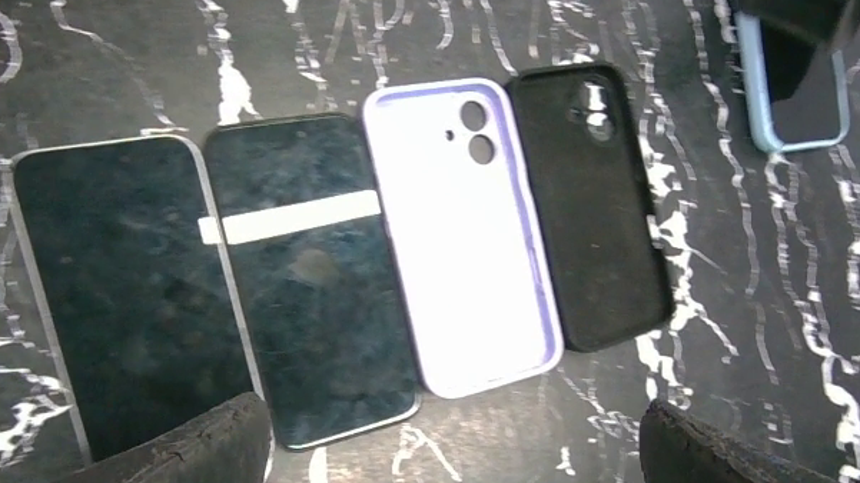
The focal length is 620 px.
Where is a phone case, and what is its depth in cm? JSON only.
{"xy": [568, 97], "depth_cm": 33.4}
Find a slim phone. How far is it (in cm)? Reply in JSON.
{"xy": [133, 287], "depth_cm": 25.4}
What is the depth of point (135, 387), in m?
0.254
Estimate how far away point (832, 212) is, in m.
0.415
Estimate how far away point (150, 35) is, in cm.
26.0
